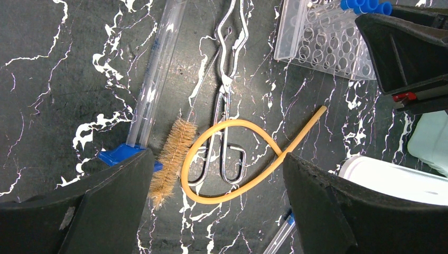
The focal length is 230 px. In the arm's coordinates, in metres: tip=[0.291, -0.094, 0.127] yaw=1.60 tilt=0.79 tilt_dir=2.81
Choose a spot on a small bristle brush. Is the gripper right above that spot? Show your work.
Small bristle brush: pixel (182, 133)
Going straight down, the gripper lands at: (187, 133)
Error right in the image: about -0.005 m
Error up in the image: about 0.000 m
Image right, in the arm's axes = (cos(yaw), sin(yaw)) = (cos(1.60), sin(1.60)) = (-0.029, 1.000)
Image up, in the arm's axes = (-sin(yaw), cos(yaw)) = (-1.000, -0.029)
Move = error right * image right + error up * image up = -0.005 * (-0.029, 1.000) + 0.000 * (-1.000, -0.029) = (0.000, -0.005) m
Target = tip + move = (0.291, -0.094) + (0.000, -0.005) = (0.291, -0.099) m
Length of the move = sqrt(0.000^2 + (-0.005)^2) = 0.005 m
Lined up (within 0.02 m)? 0.005 < 0.02, so yes
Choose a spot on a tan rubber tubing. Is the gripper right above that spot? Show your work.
Tan rubber tubing: pixel (206, 200)
Going straight down, the gripper lands at: (187, 133)
Error right in the image: about 0.024 m
Error up in the image: about -0.083 m
Image right, in the arm's axes = (cos(yaw), sin(yaw)) = (cos(1.60), sin(1.60)) = (-0.029, 1.000)
Image up, in the arm's axes = (-sin(yaw), cos(yaw)) = (-1.000, -0.029)
Move = error right * image right + error up * image up = 0.024 * (-0.029, 1.000) + (-0.083) * (-1.000, -0.029) = (0.082, 0.026) m
Target = tip + move = (0.291, -0.094) + (0.082, 0.026) = (0.373, -0.068) m
Length of the move = sqrt(0.082^2 + 0.026^2) = 0.086 m
Lined up (within 0.02 m)? 0.086 >= 0.02, so no
